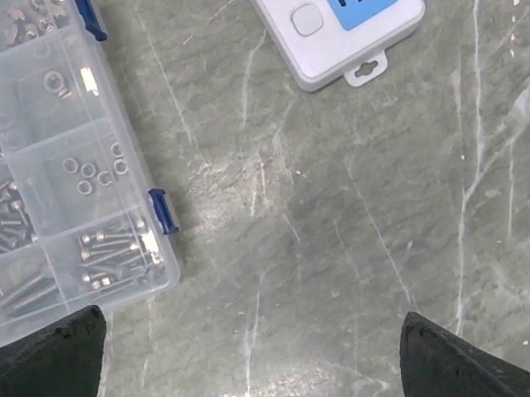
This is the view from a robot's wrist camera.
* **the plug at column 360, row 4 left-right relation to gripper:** Right
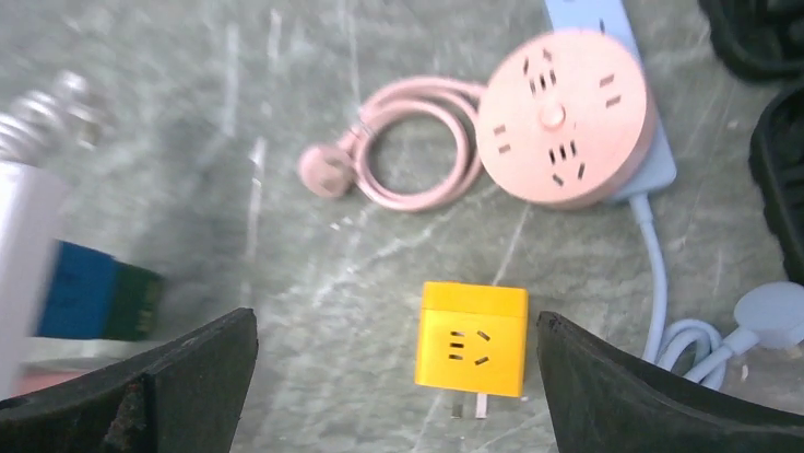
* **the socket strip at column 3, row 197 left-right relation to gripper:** Left
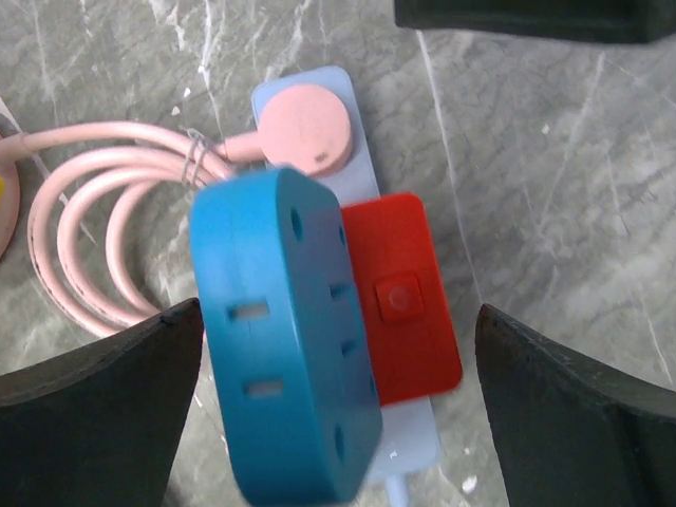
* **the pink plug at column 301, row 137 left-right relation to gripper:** Left
